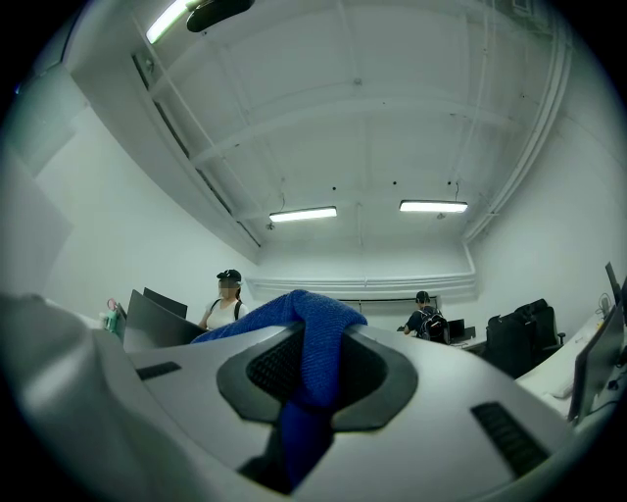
| sensor-to-point <332, 130> distance | 1.7 m. |
| depth reading for point <331, 169> | 2.2 m. |
| depth order point <340, 184> vs the cloth @ <312, 363> - farther | Point <340, 184>. |
